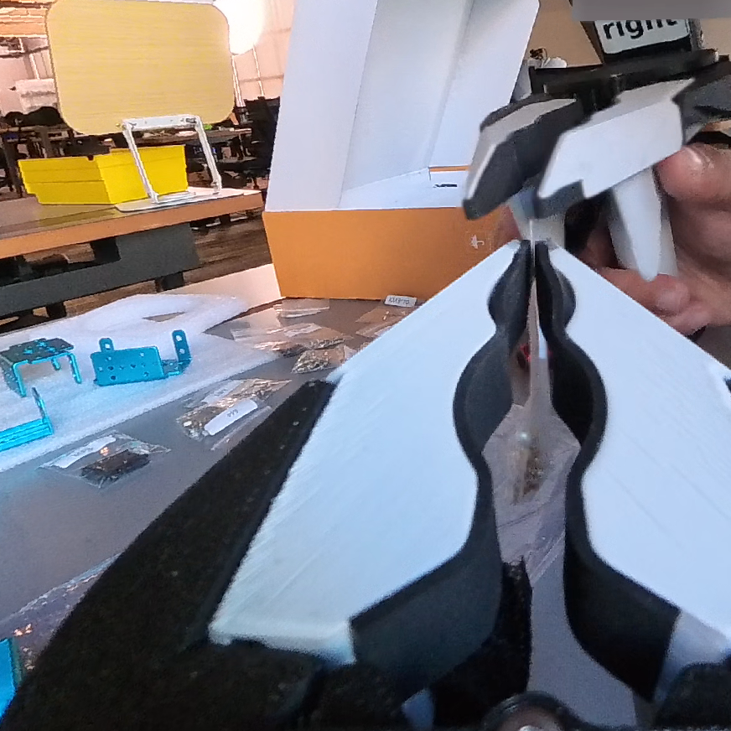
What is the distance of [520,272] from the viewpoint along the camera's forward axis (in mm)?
120

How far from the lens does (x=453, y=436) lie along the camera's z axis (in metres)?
0.086

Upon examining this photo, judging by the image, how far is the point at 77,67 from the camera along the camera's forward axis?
1.329 metres

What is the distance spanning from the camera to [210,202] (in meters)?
1.447

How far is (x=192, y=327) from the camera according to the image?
1.987 ft

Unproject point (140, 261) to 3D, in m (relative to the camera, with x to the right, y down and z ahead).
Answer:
(-0.402, -0.212, 1.448)

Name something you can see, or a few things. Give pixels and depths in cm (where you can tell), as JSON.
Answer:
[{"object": "open orange-and-white box", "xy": [398, 116], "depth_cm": 78.4}, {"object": "small clear plastic bag", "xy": [526, 429]}]

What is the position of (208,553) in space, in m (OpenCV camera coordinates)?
(-0.015, 0.019, 0.079)

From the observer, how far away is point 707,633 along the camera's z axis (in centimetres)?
6.0

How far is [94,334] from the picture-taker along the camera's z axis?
0.606 m

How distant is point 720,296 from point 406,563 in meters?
0.263

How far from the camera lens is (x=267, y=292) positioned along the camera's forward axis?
736 millimetres
